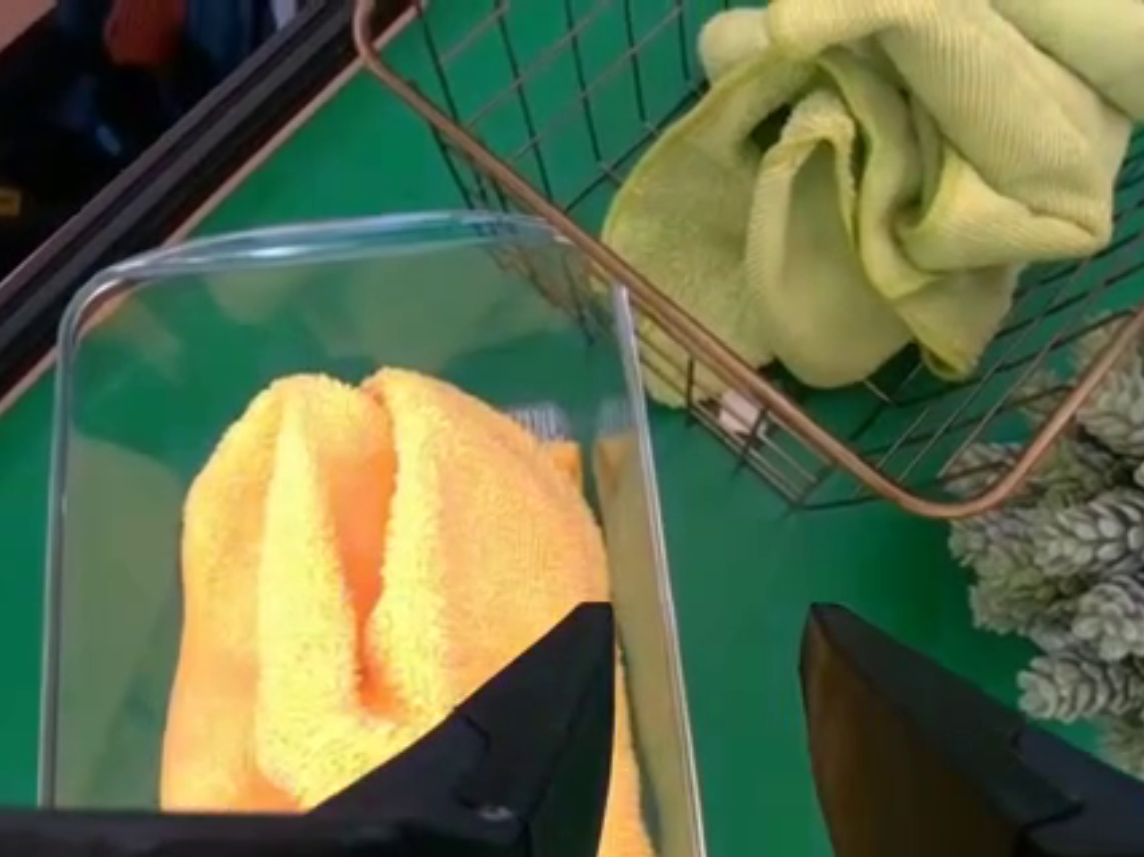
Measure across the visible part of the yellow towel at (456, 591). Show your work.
Physical size ≈ 12.7 cm
Edge pixels: (186, 591), (608, 591)
Size in the image = 608 − 186 = 422 px
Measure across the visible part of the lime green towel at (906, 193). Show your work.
Physical size ≈ 16.8 cm
Edge pixels: (618, 193), (1110, 193)
Size in the image = 1110 − 618 = 492 px
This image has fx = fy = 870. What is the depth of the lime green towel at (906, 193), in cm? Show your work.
Depth = focal length × physical size ÷ size in the image = 870 × 16.8 ÷ 492 = 29.7 cm
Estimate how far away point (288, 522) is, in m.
0.224
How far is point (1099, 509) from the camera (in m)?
0.226
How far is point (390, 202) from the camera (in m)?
0.369
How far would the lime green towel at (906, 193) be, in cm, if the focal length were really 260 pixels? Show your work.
Depth = focal length × physical size ÷ size in the image = 260 × 16.8 ÷ 492 = 8.9 cm
